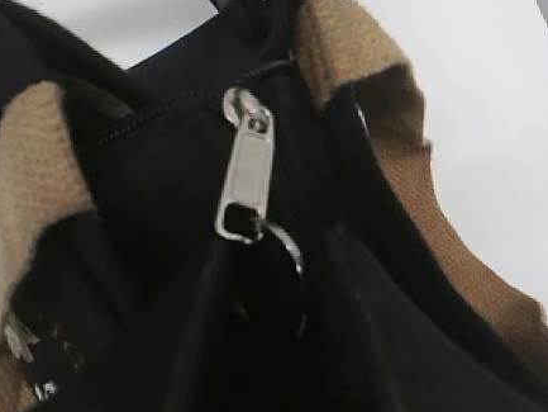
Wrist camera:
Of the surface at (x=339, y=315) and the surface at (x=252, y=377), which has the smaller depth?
The surface at (x=339, y=315)
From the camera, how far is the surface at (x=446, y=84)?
35.0 centimeters
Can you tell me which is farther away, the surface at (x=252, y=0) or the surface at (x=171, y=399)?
The surface at (x=252, y=0)
